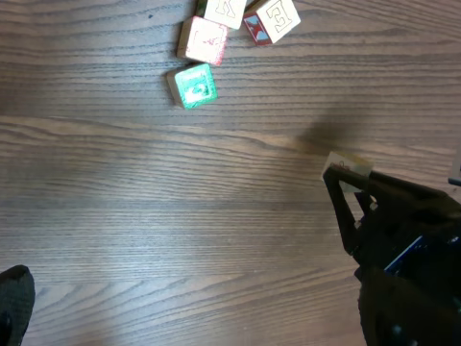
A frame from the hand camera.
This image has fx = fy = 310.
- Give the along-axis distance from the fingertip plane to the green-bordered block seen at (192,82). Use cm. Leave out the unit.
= 18.1
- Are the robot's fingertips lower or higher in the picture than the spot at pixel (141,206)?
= lower
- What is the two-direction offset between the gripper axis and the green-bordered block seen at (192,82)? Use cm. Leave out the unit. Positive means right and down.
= [0.1, -2.9]
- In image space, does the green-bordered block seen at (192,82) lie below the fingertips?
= no
